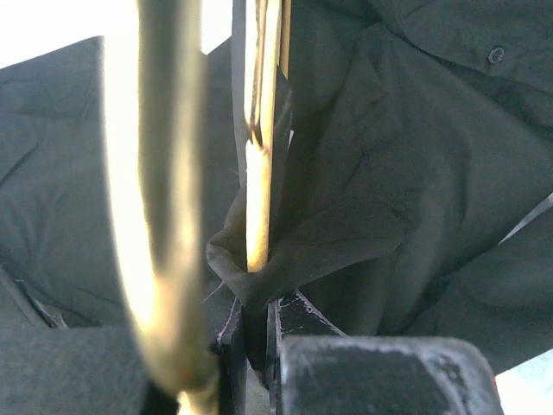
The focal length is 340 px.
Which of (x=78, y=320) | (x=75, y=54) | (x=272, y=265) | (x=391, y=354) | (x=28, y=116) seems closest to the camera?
(x=391, y=354)

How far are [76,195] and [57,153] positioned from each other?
58 millimetres

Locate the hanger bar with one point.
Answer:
[259,173]

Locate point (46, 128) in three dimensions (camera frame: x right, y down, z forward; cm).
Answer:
(-22.7, -7.9, 32.1)

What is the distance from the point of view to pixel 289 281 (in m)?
0.11

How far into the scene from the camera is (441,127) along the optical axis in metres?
0.28

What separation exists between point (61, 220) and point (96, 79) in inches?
8.37

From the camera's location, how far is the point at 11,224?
0.770 feet

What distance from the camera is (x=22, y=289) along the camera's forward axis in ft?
0.69

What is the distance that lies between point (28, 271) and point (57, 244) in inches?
1.03

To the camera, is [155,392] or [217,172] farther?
[217,172]

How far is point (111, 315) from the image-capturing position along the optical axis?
0.729 feet

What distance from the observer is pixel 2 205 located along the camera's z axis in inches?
9.50

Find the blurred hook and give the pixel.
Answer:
(155, 216)

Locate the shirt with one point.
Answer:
(389, 199)

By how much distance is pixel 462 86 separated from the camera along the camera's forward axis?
0.29 meters

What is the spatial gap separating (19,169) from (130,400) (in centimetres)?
31.4

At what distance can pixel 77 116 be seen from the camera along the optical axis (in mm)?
360

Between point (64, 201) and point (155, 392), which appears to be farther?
point (64, 201)

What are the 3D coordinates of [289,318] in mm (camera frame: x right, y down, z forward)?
(2, 27, 82)
